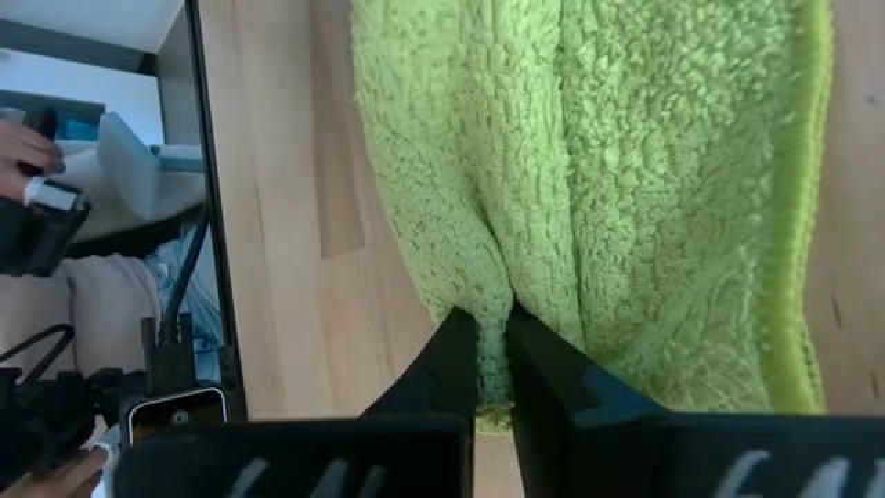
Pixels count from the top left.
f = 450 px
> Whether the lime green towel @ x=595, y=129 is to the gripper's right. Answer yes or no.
yes
